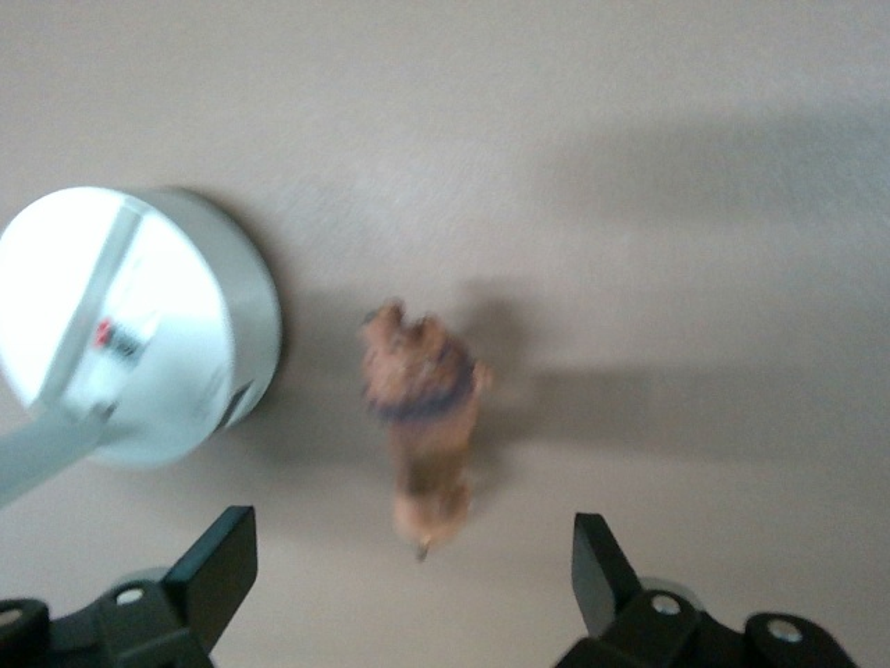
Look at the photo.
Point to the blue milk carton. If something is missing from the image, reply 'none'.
none
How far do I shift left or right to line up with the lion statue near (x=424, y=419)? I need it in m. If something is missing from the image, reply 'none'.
0.003 m to the right.
